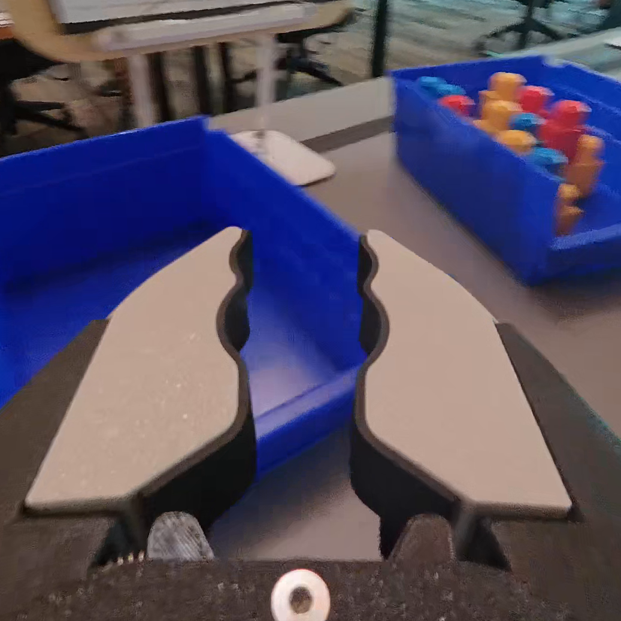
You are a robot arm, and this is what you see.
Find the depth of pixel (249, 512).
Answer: 27 cm or so.
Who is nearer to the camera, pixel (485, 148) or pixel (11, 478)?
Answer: I'd say pixel (11, 478).
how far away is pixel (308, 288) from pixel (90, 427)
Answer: I'd say 28 cm.
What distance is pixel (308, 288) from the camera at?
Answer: Around 35 cm.
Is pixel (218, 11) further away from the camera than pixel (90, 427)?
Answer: yes
